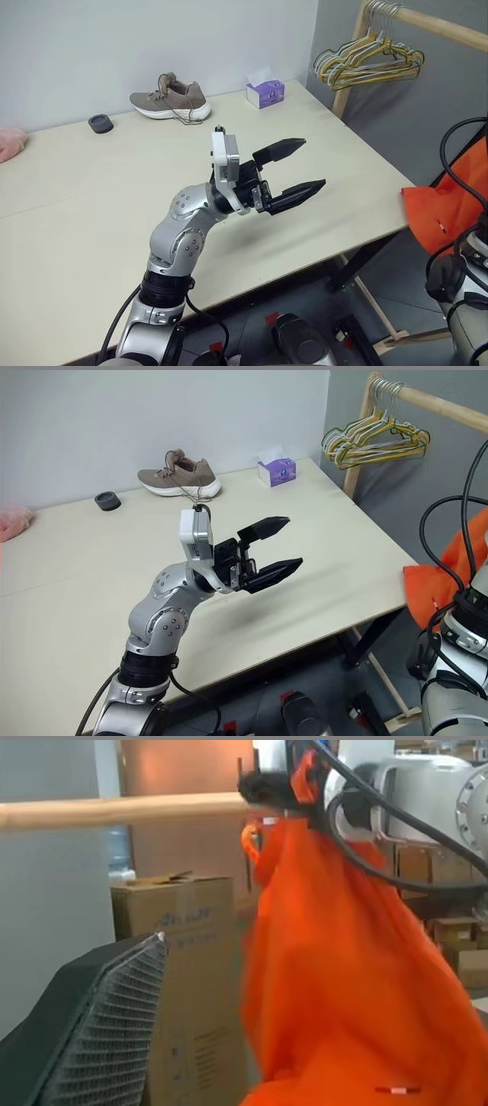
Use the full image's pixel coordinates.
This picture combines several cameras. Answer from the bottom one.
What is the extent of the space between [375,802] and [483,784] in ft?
0.205

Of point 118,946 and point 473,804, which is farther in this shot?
point 473,804

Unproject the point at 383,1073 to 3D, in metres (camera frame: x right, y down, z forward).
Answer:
(0.105, 0.114, 0.395)

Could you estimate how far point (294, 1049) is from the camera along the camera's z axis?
0.423 metres

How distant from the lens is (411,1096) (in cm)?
38.6

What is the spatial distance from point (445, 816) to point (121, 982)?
251mm

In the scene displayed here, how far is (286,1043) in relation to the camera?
423 mm

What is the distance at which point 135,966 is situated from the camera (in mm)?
90

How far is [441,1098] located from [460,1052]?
1.43 inches

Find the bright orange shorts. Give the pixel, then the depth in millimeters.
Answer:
(354,1021), 393 millimeters

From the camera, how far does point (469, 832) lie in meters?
0.277

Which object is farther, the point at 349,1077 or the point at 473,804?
the point at 349,1077

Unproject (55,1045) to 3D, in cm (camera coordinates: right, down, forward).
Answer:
(-2.3, 1.5, 6.7)

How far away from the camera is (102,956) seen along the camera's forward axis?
0.289 feet

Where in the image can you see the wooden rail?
[60, 815]

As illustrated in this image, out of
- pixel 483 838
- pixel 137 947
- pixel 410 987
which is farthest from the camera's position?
pixel 410 987

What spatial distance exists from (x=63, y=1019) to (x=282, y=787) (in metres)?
0.289

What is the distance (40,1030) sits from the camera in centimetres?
7.0

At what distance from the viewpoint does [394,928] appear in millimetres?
374
